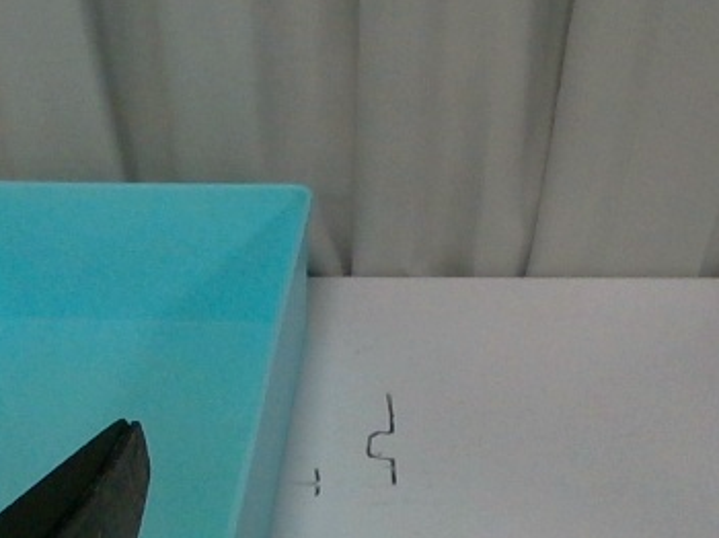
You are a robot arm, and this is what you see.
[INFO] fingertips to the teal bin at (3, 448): Left: 22.3 cm, down: 24.8 cm, forward: 25.9 cm
